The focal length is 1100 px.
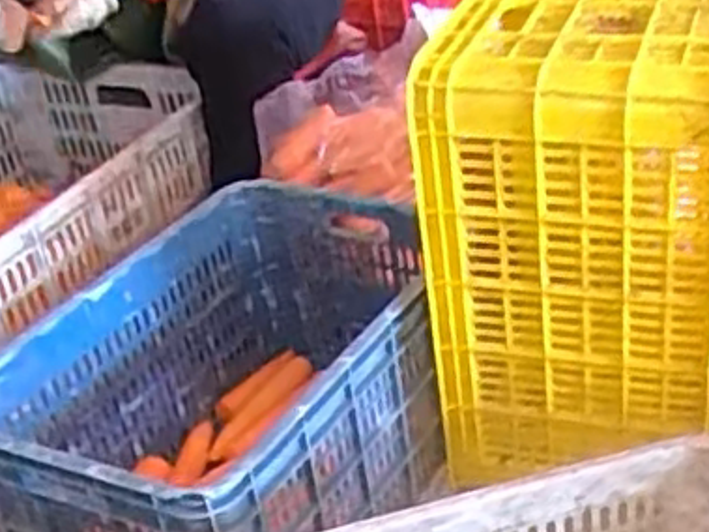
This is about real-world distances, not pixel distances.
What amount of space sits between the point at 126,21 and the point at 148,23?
3.1 cm

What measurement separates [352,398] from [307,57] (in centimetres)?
72.5

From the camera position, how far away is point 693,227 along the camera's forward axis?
3.305ft

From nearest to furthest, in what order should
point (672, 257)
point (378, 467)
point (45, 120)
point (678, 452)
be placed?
1. point (678, 452)
2. point (672, 257)
3. point (378, 467)
4. point (45, 120)

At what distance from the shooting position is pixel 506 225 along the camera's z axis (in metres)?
1.086

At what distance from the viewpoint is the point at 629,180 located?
100.0 cm

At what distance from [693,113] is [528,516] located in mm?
387

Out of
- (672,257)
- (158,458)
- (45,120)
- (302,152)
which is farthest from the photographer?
(45,120)

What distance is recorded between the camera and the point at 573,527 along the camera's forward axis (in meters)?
0.910

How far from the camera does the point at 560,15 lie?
3.700 ft

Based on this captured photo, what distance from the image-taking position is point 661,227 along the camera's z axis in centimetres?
101.5

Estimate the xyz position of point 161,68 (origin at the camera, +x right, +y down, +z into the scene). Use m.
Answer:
(-0.280, -0.292, 1.720)

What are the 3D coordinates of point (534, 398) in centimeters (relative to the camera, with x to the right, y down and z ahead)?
(20.0, 14.7, 120.1)

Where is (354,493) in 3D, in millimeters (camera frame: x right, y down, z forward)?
(1, 246, 1185)

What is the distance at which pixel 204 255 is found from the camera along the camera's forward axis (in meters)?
1.448

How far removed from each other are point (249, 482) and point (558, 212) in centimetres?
38.5

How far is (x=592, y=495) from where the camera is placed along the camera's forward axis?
2.935 feet

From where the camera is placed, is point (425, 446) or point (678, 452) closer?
point (678, 452)

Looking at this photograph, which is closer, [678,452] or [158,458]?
[678,452]

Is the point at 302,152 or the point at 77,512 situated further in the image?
the point at 302,152

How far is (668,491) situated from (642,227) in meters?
0.259

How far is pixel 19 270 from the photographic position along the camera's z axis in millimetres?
1353

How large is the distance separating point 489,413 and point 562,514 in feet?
1.093
